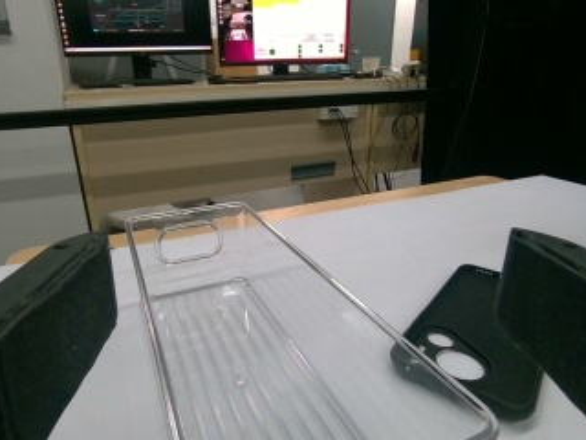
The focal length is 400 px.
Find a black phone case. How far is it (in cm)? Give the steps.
Pixel: (456, 316)
Endpoints: (438, 294), (540, 380)
Span in pixels = √((540 - 438)² + (380 - 294)²) = 133 px
Actual span ≈ 9.5 cm
Depth = focal length × actual span / span in pixels = 400 × 9.5 / 133 = 28.6 cm
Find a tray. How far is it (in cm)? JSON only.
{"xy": [271, 343], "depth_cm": 27.8}
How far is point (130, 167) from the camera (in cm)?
142.2
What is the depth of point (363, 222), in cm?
48.8
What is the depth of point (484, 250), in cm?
41.2
